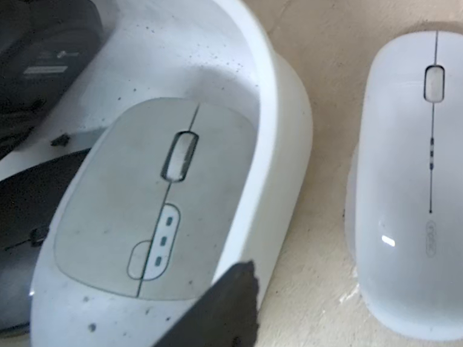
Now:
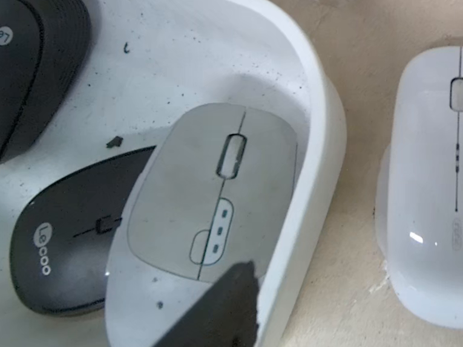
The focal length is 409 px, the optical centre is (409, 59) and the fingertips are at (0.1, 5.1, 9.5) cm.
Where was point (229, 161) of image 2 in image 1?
[177, 161]
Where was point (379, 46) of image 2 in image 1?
[350, 33]
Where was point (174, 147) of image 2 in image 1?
[112, 147]
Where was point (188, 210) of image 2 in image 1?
[127, 218]
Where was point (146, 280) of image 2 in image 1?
[76, 300]
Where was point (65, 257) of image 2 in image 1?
out of view
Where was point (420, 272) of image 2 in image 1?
[393, 279]
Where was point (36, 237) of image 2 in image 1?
out of view
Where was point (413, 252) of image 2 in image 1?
[384, 258]
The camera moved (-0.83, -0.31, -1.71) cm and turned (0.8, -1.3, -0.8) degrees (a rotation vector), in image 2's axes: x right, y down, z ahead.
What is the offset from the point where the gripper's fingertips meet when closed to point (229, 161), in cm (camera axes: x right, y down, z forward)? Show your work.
Match in image 1: (177, 161)
Lens distortion: small
With the camera's turn undone = (177, 161) rotated by (-0.8, 1.3, 0.8) degrees = (187, 163)
Disparity in x = 187 - 229 = -42 px
Pixels from centre = 187 - 409 = -222 px
Depth = (focal length * move right - pixels from centre * move ahead) / disparity = (409 * (-0.83) - (-222) * (-1.71)) / (-42) = (-339.47 - 379.62) / (-42) = -719.09 / (-42) = 17.1 cm
Right of the camera: about -7.5 cm
Down from the camera: about 4.0 cm
Offset = (right, down, depth) - fingertips = (-7.5, 4.0, 17.1) - (0.1, 5.1, 9.5) = (-7.6, -1.1, 7.6) cm
If I closed now, would that point be between the fingertips? no
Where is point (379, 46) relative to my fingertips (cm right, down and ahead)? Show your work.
Match in image 1: (350, 33)
Lens distortion: small
With the camera's turn undone = (350, 33) rotated by (-0.8, 1.3, 0.8) degrees = (360, 38)
Disparity in x = 360 - 379 = -19 px
Pixels from centre = 360 - 409 = -49 px
Depth = (focal length * move right - pixels from centre * move ahead) / disparity = (409 * (-0.83) - (-49) * (-1.71)) / (-19) = (-339.47 - 83.79) / (-19) = -423.26 / (-19) = 22.3 cm
Right of the camera = (x - centre x) * depth / focal length = (379 - 409) * 22.3 / 409 = -1.6 cm
Down from the camera = (y - centre y) * depth / focal length = (46 - 59) * 22.3 / 409 = -0.7 cm
Offset = (right, down, depth) - fingertips = (-1.6, -0.7, 22.3) - (0.1, 5.1, 9.5) = (-1.7, -5.8, 12.8) cm
If I closed now, would that point be between the fingertips? no
